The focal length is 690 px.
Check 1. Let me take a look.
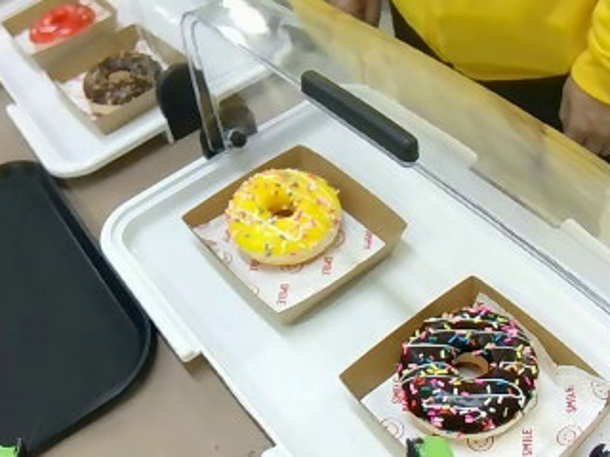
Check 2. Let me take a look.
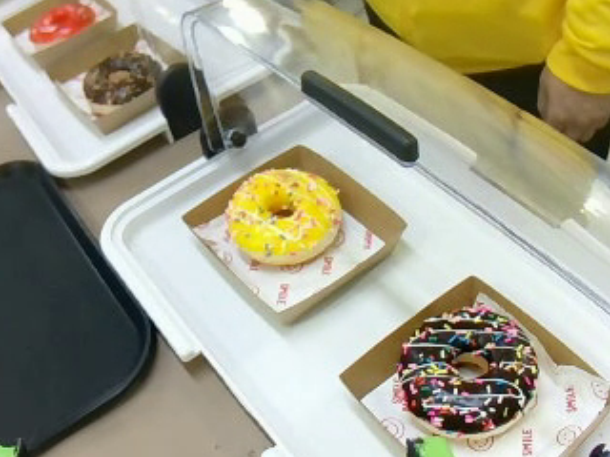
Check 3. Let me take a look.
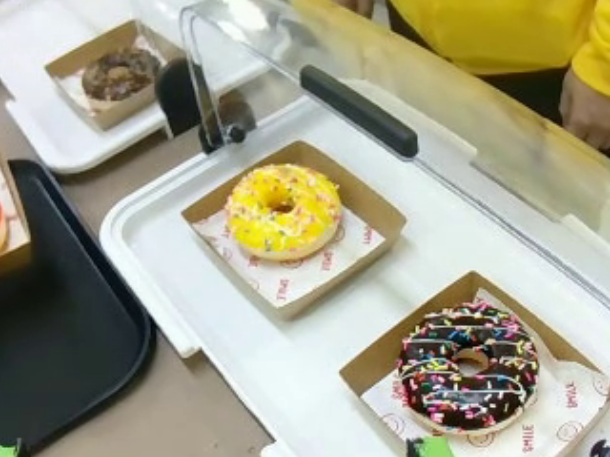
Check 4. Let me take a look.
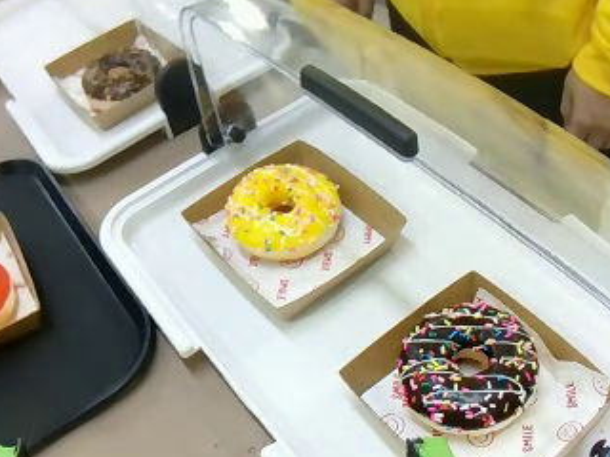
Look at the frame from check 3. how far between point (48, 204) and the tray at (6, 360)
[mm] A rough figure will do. Estimated: 201 mm.
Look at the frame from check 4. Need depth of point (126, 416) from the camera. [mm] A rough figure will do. Looks like 532 mm.
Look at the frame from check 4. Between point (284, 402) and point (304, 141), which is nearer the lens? Point (284, 402), it seems.
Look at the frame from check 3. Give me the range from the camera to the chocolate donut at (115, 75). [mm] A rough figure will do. Looks like 826 mm.
